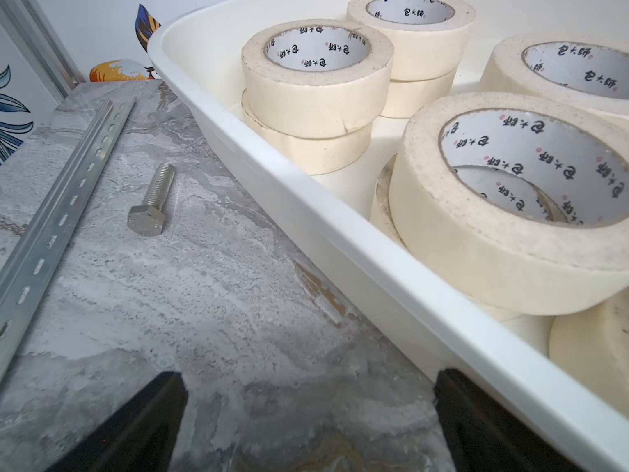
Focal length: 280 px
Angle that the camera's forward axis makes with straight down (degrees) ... 39
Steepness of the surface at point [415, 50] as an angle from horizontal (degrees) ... 85
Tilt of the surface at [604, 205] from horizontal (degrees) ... 83
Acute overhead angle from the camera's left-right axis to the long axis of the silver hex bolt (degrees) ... 90
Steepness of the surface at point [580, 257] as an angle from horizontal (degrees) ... 4
